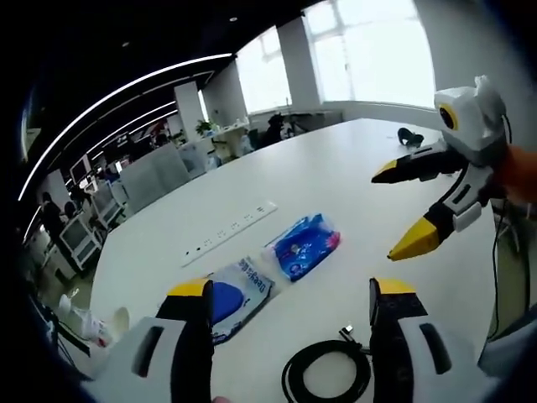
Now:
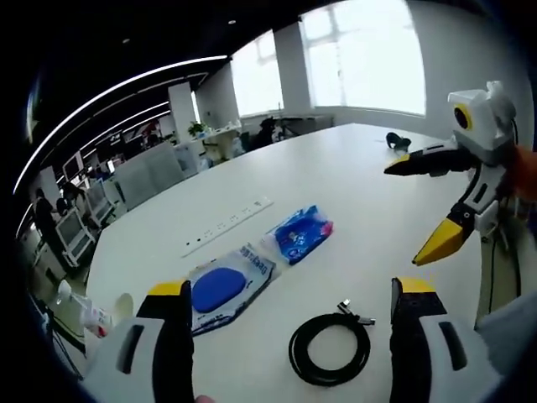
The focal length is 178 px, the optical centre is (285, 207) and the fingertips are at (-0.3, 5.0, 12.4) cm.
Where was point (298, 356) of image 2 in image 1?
[292, 383]
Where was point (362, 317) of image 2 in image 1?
[364, 346]
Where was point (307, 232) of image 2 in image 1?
[311, 245]
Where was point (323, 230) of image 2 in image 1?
[329, 242]
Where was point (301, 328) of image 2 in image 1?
[297, 356]
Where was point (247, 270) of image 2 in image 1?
[245, 287]
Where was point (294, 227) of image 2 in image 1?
[296, 238]
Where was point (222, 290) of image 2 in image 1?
[218, 307]
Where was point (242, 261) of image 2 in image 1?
[240, 276]
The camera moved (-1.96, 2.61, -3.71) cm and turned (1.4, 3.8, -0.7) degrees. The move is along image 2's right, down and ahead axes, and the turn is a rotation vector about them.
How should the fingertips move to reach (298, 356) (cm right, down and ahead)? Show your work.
In image 1: (292, 383)
Lens distortion: too large to triangulate
Depth by eye ~ 17.0 cm
Right of the camera ~ 1.7 cm
Down from the camera ~ 19.3 cm
From the fingertips = (right, down, depth) - fingertips = (1.7, 19.3, 17.0) - (-0.3, 5.0, 12.4) = (2.0, 14.3, 4.6) cm
Between the fingers? no
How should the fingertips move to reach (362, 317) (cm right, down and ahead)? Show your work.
In image 1: (364, 346)
Lens distortion: too large to triangulate
Depth by eye ~ 19.4 cm
Right of the camera ~ 10.6 cm
Down from the camera ~ 15.2 cm
From the fingertips = (right, down, depth) - fingertips = (10.6, 15.2, 19.4) - (-0.3, 5.0, 12.4) = (10.9, 10.2, 7.0) cm
Between the fingers? no
